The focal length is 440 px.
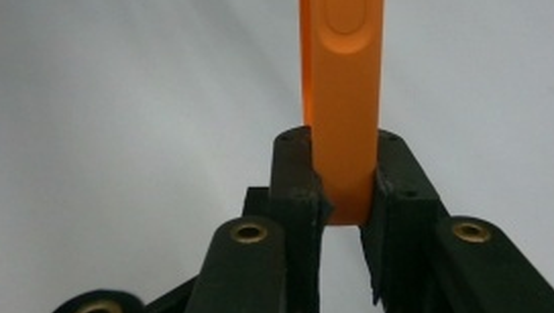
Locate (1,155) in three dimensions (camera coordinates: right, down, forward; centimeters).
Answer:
(-12.1, -0.1, 20.0)

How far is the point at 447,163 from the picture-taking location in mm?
227

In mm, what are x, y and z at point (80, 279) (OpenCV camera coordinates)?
(-72, 45, 169)

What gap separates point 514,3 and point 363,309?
1.005 feet

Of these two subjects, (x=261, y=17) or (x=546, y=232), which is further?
(x=261, y=17)

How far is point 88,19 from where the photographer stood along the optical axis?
268 millimetres

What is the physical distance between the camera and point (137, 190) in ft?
0.642

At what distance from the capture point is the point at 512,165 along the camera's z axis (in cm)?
23.1

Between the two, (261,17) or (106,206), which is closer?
(106,206)

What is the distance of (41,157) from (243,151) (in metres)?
0.089

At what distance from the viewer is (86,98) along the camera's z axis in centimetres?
22.7

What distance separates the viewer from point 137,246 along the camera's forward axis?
0.587 feet

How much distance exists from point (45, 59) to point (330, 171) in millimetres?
213

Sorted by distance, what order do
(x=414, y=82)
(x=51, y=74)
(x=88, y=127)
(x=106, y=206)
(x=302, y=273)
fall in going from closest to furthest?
(x=302, y=273), (x=106, y=206), (x=88, y=127), (x=51, y=74), (x=414, y=82)

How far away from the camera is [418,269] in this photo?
3.03 inches

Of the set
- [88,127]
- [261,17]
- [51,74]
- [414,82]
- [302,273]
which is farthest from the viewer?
[261,17]

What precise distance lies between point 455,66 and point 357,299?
0.594 feet

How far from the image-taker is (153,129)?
219 mm

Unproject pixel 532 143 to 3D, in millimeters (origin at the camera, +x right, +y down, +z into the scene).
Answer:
(146, -7, 245)

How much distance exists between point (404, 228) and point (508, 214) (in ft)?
0.536

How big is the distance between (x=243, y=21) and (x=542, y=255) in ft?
0.706

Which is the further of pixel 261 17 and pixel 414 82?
pixel 261 17

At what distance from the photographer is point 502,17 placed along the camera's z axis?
334 millimetres
